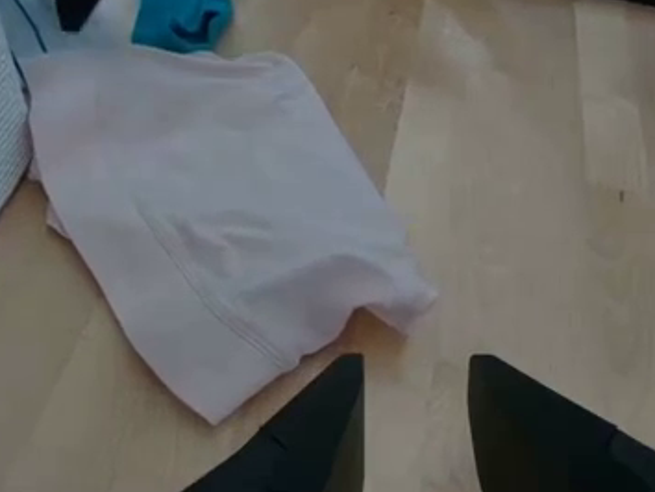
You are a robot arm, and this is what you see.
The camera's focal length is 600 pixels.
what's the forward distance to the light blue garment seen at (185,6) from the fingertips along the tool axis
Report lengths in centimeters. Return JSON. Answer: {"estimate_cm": 38.1}
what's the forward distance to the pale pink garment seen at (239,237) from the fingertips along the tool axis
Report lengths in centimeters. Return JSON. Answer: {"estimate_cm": 19.6}
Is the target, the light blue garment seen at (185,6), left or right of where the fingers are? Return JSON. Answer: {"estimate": "left"}
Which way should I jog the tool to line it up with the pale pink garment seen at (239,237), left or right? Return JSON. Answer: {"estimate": "left"}
